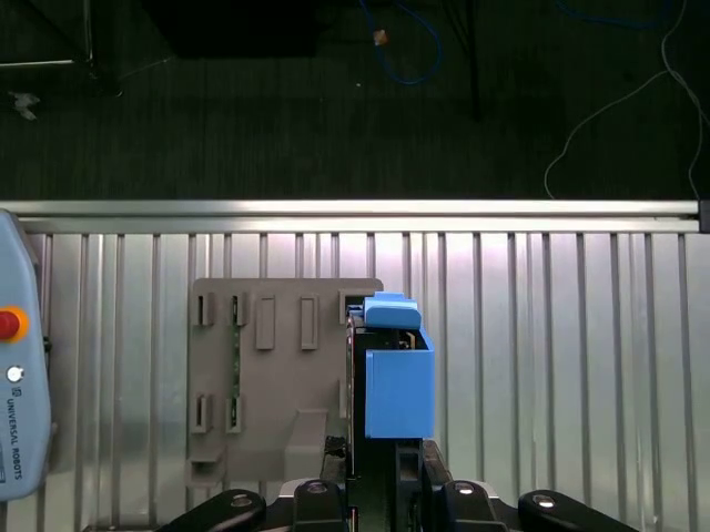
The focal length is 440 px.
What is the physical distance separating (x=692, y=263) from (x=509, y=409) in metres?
0.27

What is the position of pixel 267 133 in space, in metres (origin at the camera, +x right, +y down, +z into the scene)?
(-0.261, -0.412, 1.307)

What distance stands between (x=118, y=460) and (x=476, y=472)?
15.44 inches

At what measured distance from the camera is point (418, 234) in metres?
0.49

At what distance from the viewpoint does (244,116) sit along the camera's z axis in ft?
4.29

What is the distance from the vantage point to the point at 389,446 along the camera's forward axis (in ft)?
0.42

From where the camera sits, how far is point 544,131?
133.5 centimetres

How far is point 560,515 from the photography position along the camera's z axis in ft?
0.32

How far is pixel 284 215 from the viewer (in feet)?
1.61

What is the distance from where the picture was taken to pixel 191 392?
0.47 metres

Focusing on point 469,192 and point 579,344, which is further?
point 469,192

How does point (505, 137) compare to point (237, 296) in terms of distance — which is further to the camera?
point (505, 137)

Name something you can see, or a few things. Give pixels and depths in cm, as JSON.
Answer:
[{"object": "grey fixture", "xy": [277, 376], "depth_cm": 47.2}]

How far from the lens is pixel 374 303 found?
5.27 inches

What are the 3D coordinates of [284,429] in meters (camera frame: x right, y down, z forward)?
(-0.076, 0.170, 0.471)

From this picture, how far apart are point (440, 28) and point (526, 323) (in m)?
1.18

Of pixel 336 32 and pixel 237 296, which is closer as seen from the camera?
pixel 237 296

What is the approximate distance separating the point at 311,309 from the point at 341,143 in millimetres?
942
